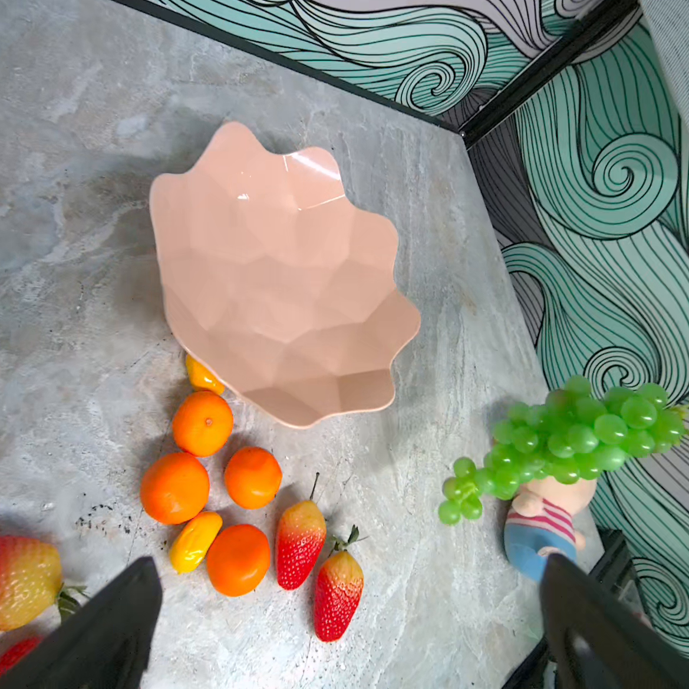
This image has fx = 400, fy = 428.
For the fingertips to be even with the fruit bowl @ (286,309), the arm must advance 29.6cm.
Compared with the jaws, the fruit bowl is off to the left.
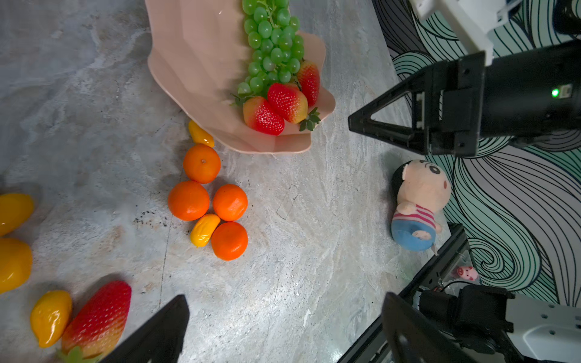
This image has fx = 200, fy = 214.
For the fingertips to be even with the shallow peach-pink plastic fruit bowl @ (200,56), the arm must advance 25.9cm.
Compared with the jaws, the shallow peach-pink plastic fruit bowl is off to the left.
